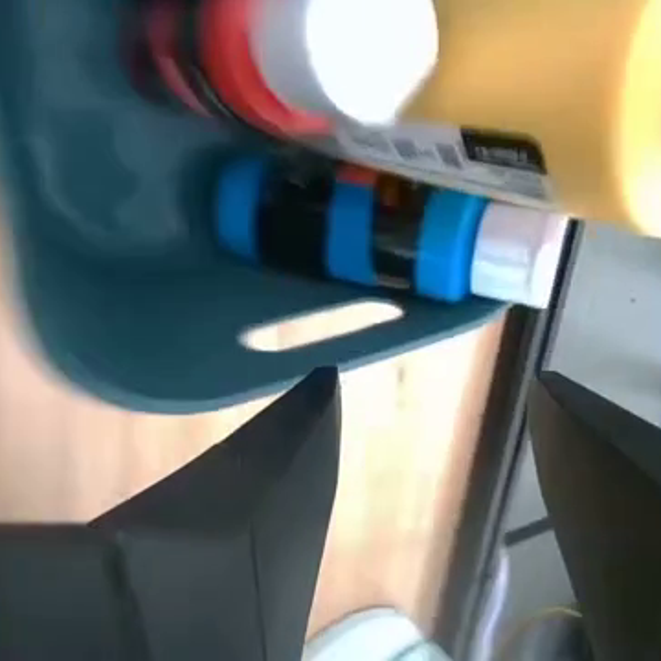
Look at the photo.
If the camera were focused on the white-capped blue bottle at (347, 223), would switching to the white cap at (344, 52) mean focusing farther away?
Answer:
no
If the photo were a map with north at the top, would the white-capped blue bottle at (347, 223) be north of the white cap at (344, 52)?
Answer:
no
